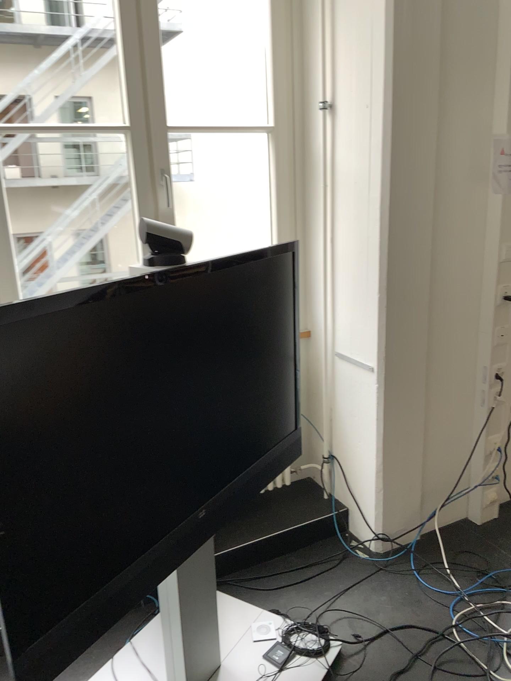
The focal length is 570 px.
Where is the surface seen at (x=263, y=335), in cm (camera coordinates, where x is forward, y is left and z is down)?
(190, -3, 1)

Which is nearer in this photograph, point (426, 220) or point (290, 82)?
point (426, 220)

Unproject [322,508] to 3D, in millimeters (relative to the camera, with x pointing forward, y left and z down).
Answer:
(2658, -316, 818)

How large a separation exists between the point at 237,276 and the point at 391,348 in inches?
33.9

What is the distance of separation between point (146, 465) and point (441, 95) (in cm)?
172

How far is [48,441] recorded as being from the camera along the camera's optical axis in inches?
46.7

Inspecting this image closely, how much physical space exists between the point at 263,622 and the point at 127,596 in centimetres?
84

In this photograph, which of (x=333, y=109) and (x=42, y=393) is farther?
(x=333, y=109)

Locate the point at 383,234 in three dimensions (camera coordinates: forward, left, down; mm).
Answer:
(2148, -487, -374)

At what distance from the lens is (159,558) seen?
1.53 metres

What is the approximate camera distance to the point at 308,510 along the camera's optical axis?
8.68 feet

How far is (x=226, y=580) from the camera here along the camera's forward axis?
2.32 meters

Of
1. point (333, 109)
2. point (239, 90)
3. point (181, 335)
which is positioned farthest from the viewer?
point (239, 90)

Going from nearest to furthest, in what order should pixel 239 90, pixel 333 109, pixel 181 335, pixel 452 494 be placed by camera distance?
pixel 181 335
pixel 333 109
pixel 452 494
pixel 239 90

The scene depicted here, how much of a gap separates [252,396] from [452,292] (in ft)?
3.45

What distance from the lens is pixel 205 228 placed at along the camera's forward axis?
10.0 ft

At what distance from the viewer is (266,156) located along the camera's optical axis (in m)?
2.89

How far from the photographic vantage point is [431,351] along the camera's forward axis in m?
2.43

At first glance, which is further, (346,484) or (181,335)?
(346,484)

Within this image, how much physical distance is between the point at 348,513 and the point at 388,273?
1.17 metres

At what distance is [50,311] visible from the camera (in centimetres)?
116

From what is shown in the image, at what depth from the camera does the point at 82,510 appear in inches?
50.7

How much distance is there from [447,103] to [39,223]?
1.61 m
